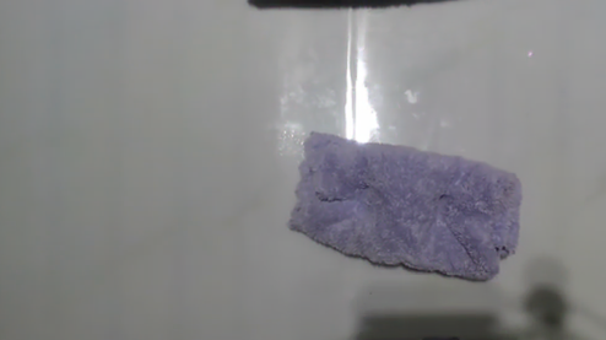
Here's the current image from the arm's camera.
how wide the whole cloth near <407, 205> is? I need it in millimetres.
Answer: About 79 millimetres.
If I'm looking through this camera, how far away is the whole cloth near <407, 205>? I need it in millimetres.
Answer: About 355 millimetres.
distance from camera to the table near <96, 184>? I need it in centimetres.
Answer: About 40.5 centimetres.
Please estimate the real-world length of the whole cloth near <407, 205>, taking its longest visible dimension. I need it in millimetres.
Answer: About 154 millimetres.
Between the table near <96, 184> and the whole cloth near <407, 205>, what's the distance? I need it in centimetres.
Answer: About 22.7 centimetres.
